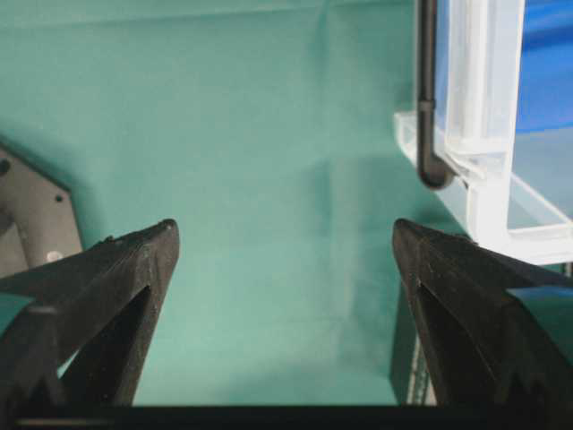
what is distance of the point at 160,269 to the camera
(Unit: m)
0.149 meters
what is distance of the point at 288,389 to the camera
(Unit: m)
0.494 meters
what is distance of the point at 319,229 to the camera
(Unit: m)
0.435 meters
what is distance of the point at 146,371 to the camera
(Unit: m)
0.476 meters
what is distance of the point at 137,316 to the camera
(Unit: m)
0.139 meters
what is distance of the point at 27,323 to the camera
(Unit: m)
0.092 meters
